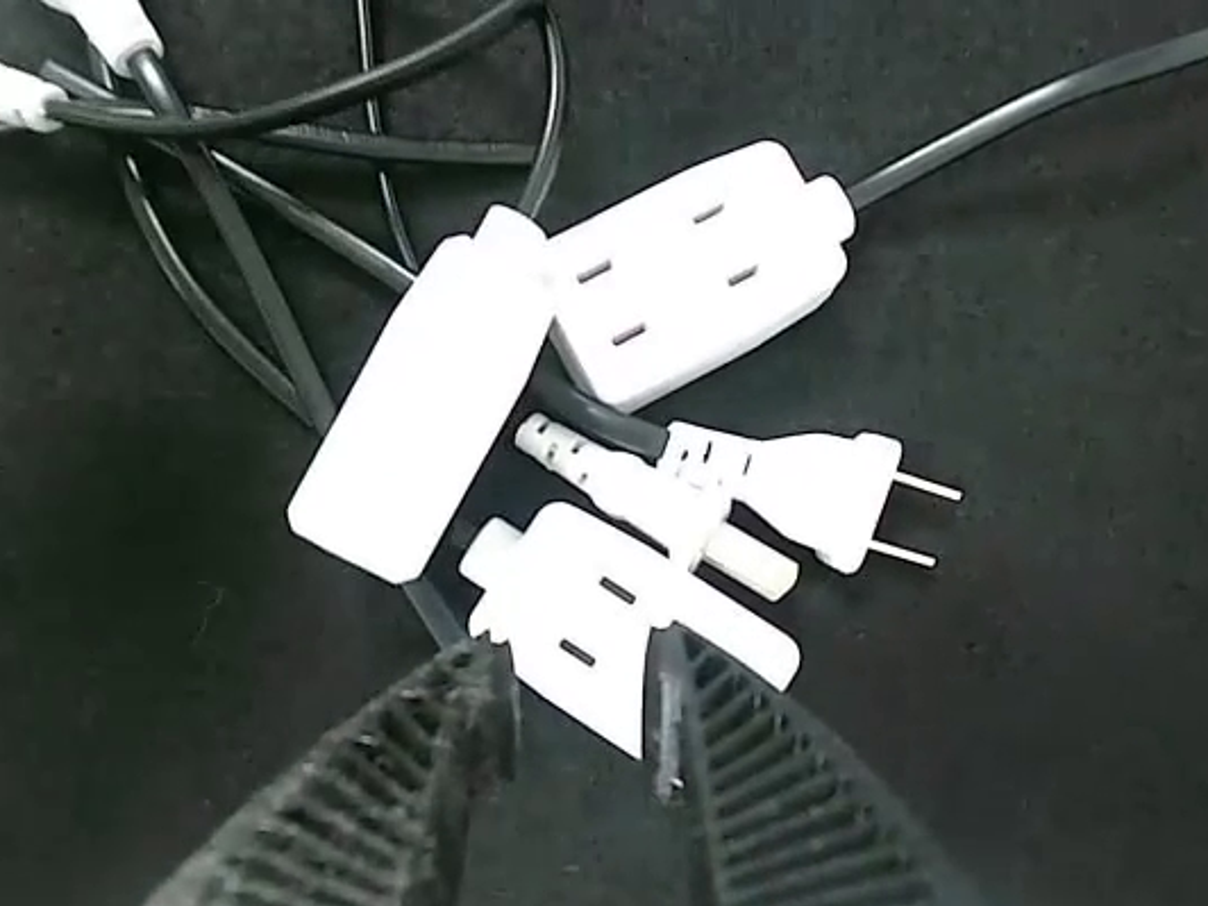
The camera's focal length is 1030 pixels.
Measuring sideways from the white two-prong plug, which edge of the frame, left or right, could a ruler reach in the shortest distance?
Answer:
right
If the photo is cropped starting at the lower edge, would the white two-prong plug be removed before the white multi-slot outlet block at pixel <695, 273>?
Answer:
yes
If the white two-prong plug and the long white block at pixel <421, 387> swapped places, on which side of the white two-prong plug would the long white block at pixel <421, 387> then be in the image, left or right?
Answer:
right
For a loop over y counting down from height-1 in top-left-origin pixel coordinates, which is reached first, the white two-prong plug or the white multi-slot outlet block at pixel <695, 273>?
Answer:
the white two-prong plug
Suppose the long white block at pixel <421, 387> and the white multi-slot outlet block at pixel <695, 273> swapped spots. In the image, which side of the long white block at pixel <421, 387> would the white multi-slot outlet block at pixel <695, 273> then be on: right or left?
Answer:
left
